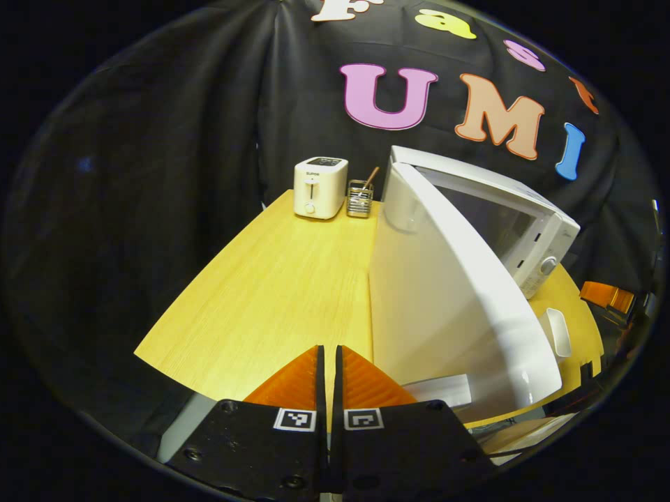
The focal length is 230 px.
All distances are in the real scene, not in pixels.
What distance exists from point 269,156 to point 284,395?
0.892m

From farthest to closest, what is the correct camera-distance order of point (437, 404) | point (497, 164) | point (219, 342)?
1. point (497, 164)
2. point (219, 342)
3. point (437, 404)

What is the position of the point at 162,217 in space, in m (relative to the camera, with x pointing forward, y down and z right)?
(0.434, -0.098, -0.432)

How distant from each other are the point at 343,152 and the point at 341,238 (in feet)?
1.427

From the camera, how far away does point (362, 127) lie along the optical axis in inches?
27.21

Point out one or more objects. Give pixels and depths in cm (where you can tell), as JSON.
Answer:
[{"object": "wire utensil holder", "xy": [359, 199]}, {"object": "white toaster", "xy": [320, 187], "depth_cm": 58.0}, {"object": "open door", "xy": [442, 300]}]

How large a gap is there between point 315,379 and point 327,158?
729 millimetres

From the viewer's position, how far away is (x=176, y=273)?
1.693ft

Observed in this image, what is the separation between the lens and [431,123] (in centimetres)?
59.1

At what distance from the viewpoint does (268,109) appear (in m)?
0.656

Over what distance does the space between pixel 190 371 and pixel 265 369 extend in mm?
114

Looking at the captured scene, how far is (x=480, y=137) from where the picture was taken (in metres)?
0.553

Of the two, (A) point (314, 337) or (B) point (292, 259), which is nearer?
(A) point (314, 337)

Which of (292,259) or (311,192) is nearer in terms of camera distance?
(292,259)

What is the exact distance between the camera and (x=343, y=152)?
2.513 ft

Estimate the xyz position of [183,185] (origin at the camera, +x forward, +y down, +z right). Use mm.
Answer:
(475, -202, -403)

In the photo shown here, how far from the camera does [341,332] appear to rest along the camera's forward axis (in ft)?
1.080

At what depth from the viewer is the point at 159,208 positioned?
0.416 meters
